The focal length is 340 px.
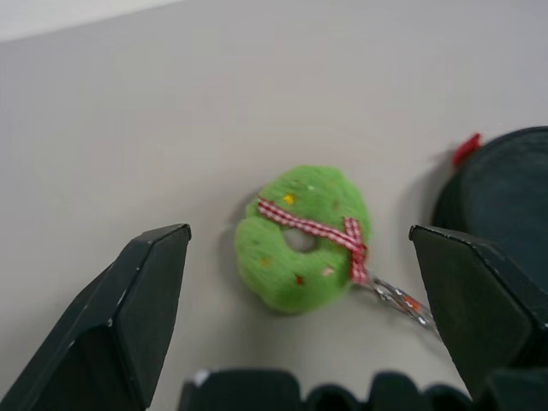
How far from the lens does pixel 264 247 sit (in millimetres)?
151

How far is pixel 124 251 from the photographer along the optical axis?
0.074 meters

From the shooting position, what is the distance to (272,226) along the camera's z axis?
0.530 ft

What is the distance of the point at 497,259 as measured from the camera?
0.234 ft

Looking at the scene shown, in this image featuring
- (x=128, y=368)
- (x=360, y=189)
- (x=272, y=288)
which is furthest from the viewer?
(x=360, y=189)

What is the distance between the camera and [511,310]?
0.063m

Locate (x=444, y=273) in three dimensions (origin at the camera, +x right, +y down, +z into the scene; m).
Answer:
(0.044, 0.016, 0.086)

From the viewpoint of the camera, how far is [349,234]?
15.4 cm

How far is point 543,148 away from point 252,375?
22.0cm

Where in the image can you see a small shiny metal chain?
[396, 297]

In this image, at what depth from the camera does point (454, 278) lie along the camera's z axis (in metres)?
0.081

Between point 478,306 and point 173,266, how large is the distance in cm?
7.2

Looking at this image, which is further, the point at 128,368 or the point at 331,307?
the point at 331,307

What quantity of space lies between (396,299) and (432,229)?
0.065 m

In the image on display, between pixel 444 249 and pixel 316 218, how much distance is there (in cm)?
8.2

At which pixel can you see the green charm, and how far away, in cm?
[304, 235], 16.6 cm

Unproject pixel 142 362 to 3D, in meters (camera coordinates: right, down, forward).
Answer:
(-0.026, 0.030, 0.067)

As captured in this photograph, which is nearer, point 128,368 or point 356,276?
point 128,368

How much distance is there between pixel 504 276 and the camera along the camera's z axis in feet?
0.219
